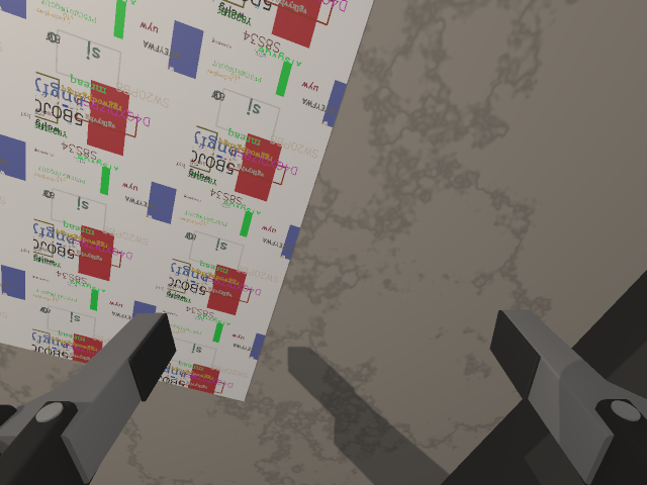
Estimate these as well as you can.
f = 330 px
[request] So how far away from us is pixel (407,310) in this picture? In metres, please.
[reply] 0.159 m
[request] Between pixel (204,389) and pixel (21,221), which is nearer the lens?
[reply] pixel (21,221)
[request] From where this photo was taken, how far away is pixel (455,113)? In metres, please.
[reply] 0.127 m
[request] How far off is pixel (113,480) from whoever took this picture? In metres, please.
[reply] 0.203 m
[request] So how far is pixel (21,221) from pixel (455,113)? In metres, please.
[reply] 0.188 m
